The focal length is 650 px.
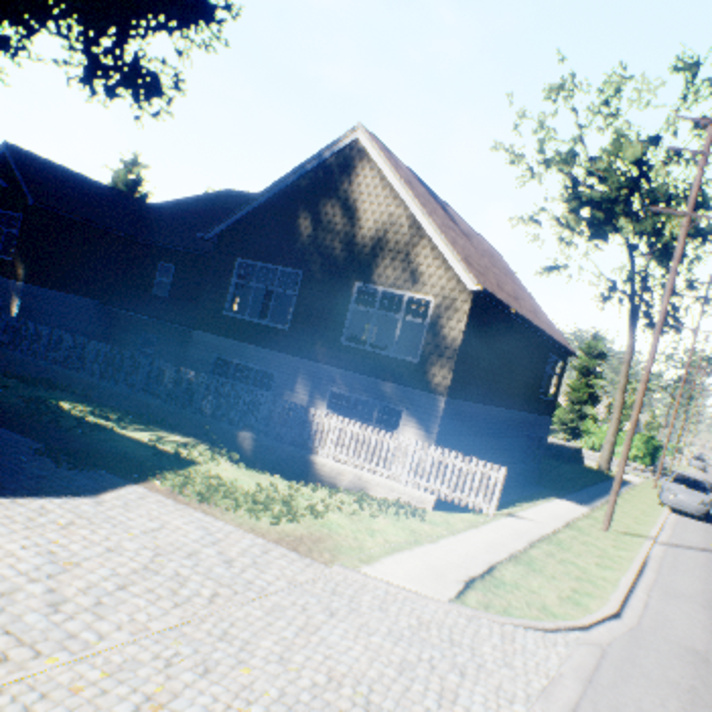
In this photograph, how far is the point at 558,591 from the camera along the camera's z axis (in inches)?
407

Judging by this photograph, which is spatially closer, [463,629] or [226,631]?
[226,631]

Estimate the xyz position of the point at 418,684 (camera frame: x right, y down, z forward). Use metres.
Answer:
(0.64, 3.26, 6.24)

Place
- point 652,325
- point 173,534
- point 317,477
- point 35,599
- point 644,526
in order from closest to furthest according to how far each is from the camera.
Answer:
point 35,599 → point 173,534 → point 317,477 → point 644,526 → point 652,325

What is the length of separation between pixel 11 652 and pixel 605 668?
6527mm

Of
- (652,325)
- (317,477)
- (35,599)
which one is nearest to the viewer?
(35,599)

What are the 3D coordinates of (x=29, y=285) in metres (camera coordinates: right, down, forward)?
(-13.86, -2.93, 29.54)

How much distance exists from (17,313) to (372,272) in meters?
17.1

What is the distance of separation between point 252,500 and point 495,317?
12281 mm

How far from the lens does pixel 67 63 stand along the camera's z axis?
3507 centimetres

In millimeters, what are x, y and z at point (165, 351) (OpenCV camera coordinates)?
(-8863, -74, 31833)

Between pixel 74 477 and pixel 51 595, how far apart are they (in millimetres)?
4528

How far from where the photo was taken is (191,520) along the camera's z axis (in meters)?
10.0

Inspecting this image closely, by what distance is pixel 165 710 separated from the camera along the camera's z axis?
197 inches

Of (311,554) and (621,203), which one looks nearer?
(311,554)

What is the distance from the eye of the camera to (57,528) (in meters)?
8.46

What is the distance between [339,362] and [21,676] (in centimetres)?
1635

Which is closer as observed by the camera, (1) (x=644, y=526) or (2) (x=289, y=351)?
(1) (x=644, y=526)

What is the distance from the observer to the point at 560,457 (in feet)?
125

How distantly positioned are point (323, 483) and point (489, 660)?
1108 centimetres

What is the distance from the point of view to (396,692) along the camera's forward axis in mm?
5975

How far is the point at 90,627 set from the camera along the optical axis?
20.1 ft

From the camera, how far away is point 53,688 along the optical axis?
16.6ft
